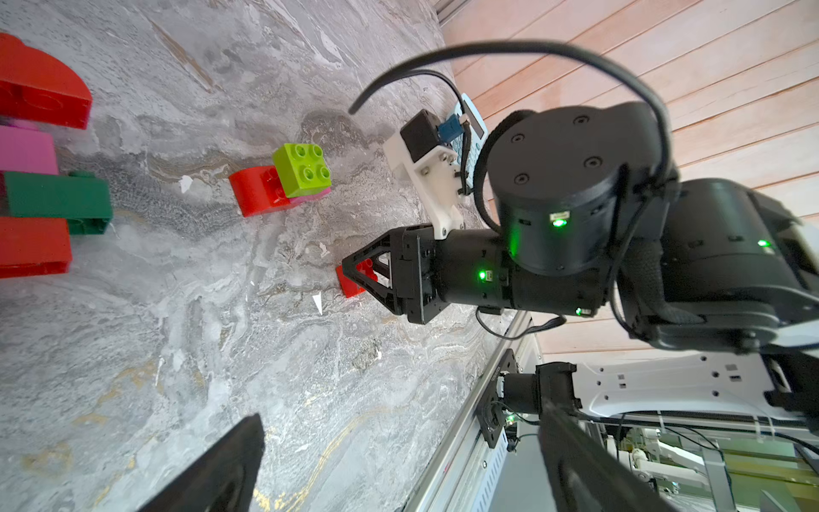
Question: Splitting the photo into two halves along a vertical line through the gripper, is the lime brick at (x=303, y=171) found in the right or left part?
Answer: left

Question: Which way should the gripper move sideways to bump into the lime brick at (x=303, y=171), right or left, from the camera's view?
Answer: left

